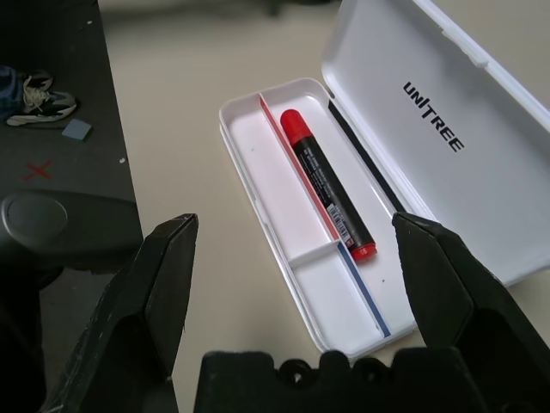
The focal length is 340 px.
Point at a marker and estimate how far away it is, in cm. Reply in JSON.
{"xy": [354, 232], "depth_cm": 20.2}
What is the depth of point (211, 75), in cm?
29.2
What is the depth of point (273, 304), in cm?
20.1
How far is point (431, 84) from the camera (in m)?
0.185
